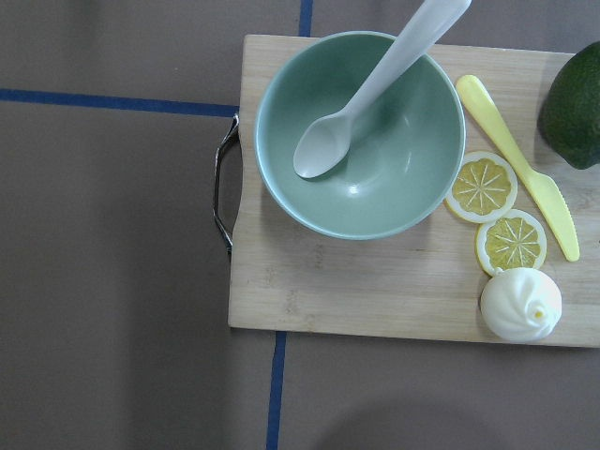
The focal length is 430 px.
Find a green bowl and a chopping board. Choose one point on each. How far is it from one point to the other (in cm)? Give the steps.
Green bowl: pixel (397, 173), depth ≈ 32.5 cm
Chopping board: pixel (411, 285), depth ≈ 35.7 cm
Difference in the image plane ≈ 9.0 cm
Depth difference = 35.7 - 32.5 = 3.2 cm
Distance = √(difference in the image plane² + depth difference²) = √(9.0² + 3.2²) = 9.6 cm
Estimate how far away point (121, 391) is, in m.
0.365
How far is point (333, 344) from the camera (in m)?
0.364
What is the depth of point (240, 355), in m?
0.364
